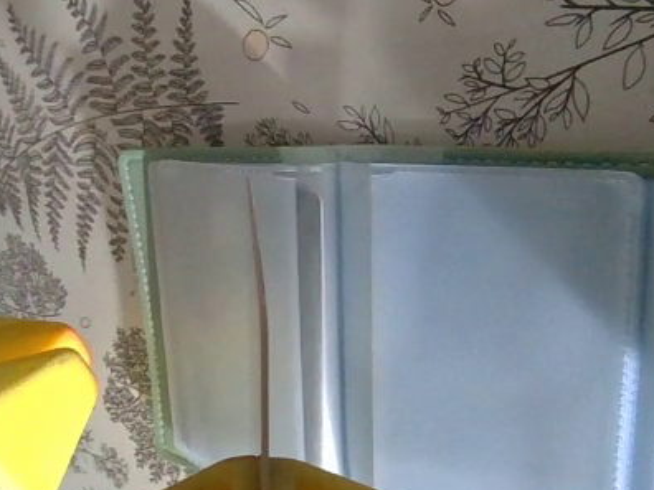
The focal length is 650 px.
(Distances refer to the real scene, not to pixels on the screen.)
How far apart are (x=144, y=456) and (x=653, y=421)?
0.569ft

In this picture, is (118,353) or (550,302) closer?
(550,302)

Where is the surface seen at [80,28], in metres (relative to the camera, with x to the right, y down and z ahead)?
(-0.082, -0.072, 0.205)

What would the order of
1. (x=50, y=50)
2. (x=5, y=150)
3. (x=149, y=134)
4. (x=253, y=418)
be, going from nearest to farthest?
(x=253, y=418) < (x=149, y=134) < (x=50, y=50) < (x=5, y=150)

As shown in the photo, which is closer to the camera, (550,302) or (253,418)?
(550,302)

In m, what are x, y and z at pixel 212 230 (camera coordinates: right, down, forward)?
(-0.031, -0.004, 0.170)

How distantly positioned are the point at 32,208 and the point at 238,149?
11.8cm

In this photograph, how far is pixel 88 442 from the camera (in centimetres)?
25.4

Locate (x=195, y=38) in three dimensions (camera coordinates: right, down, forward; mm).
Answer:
(-37, -57, 177)

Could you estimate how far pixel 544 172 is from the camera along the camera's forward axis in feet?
0.40

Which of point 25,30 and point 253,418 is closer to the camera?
point 253,418

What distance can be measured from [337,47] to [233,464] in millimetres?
101

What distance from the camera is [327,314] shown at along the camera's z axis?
0.15 m

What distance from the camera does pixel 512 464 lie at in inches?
5.34

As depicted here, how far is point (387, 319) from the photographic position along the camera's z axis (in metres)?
0.15

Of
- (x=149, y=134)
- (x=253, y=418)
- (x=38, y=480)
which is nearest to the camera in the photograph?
(x=38, y=480)

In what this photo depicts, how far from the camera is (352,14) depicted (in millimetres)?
148

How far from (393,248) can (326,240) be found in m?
0.02

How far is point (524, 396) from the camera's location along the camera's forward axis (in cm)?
13.1

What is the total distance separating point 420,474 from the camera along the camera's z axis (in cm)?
14.9

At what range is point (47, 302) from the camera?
0.25m

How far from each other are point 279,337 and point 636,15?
10.1 centimetres

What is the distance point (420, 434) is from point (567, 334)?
0.137 feet
